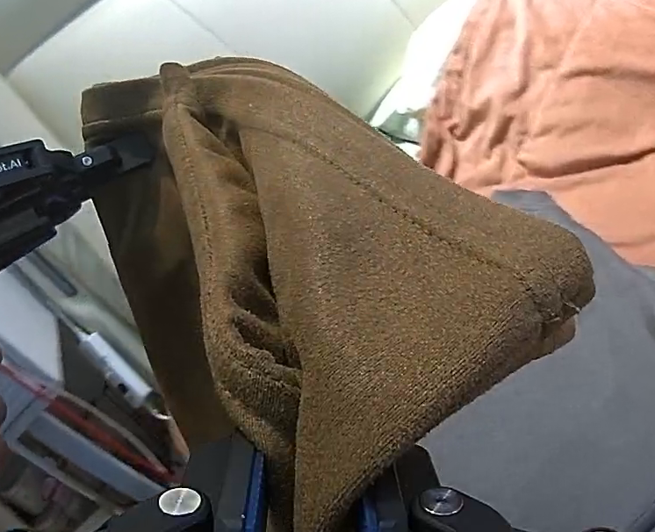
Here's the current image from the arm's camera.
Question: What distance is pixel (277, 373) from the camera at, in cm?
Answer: approx. 9.5 centimetres

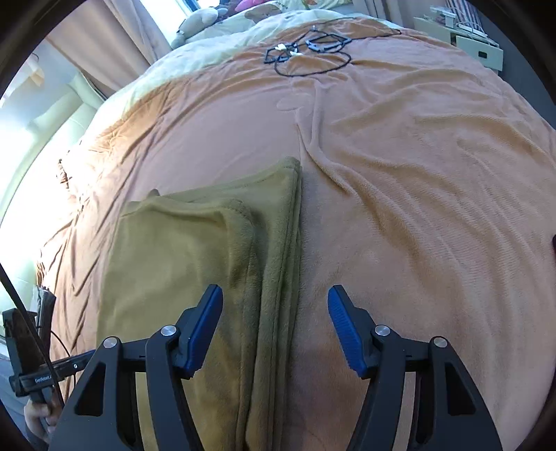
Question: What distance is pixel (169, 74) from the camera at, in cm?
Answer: approx. 60.7 centimetres

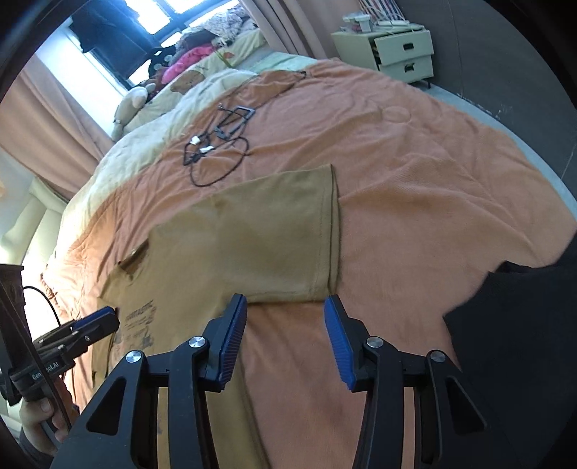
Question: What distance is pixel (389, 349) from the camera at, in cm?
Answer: approx. 7.5 centimetres

